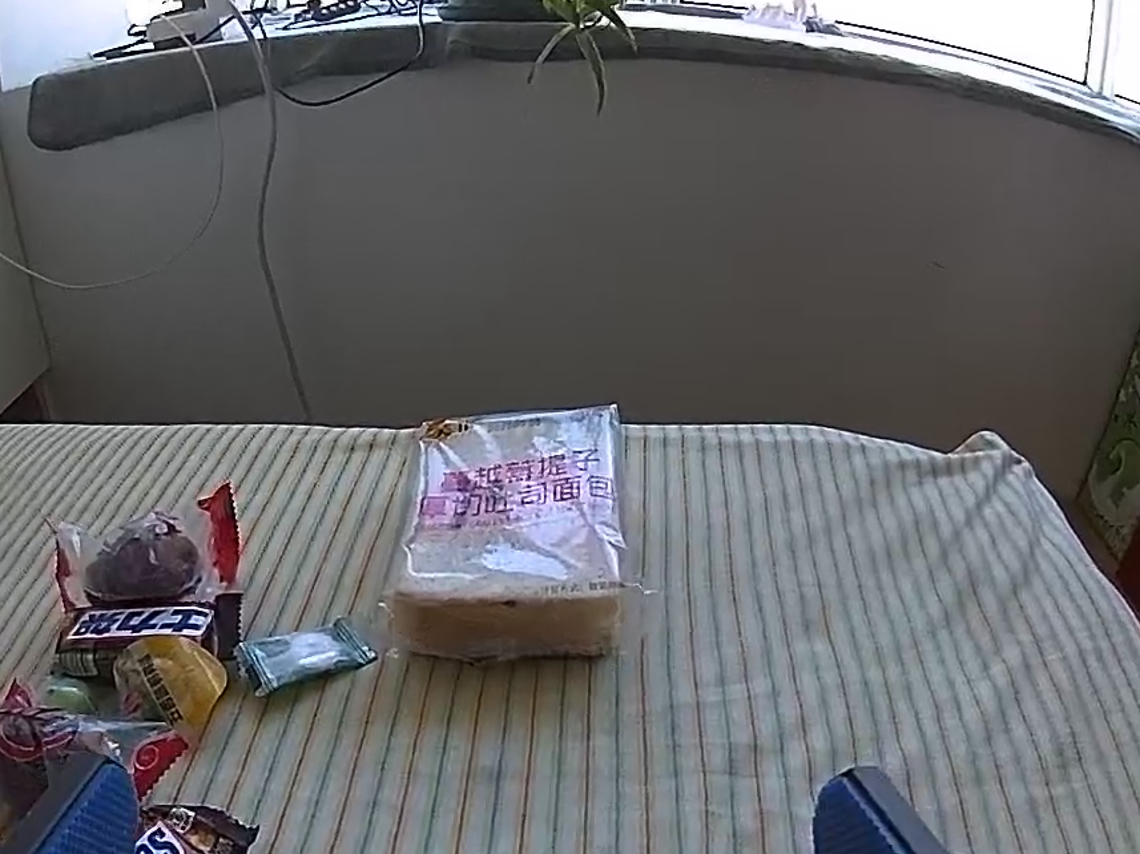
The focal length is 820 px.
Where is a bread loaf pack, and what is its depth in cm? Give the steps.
Pixel: (515, 535)
Edge pixels: (406, 538), (620, 530)
Span in the image = sqrt((620 - 406)^2 + (538 - 530)^2) = 214 px
Real span ≈ 7.8 cm
Distance from the camera = focal length * real span / span in the image = 820 * 7.8 / 214 = 29.9 cm
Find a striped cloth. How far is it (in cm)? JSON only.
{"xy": [794, 628], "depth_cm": 29.6}
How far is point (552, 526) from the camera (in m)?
0.290
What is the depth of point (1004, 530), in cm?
32.3
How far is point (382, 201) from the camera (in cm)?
67.1
